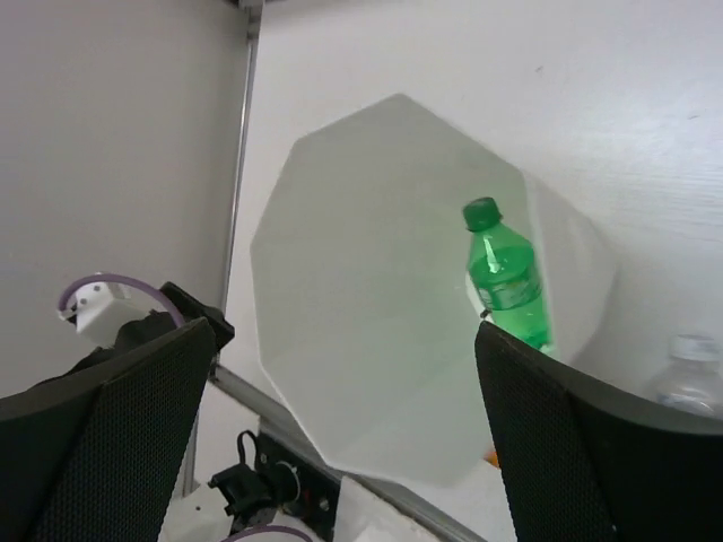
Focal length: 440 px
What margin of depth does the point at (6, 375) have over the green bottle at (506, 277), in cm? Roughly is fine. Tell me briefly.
Just about 35 centimeters.
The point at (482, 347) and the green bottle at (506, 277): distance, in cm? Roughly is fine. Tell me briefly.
Looks like 19 centimeters.
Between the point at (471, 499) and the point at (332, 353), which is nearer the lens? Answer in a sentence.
The point at (332, 353) is nearer the lens.
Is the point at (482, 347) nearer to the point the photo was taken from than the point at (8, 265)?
yep
